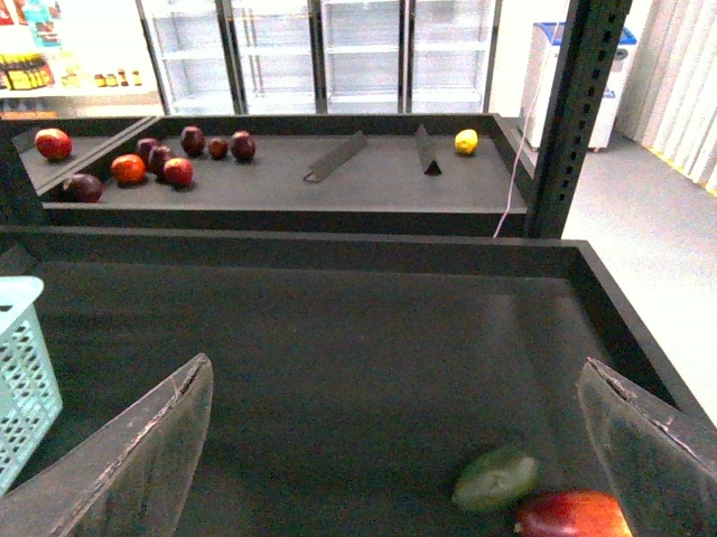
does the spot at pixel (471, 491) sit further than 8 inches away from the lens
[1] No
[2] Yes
[2]
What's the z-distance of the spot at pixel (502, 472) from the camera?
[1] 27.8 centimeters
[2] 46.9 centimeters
[2]
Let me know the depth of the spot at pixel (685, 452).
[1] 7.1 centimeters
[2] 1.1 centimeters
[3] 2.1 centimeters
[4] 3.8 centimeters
[1]
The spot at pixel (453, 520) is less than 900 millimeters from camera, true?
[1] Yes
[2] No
[1]
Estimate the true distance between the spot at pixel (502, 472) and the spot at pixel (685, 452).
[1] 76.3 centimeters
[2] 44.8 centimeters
[2]
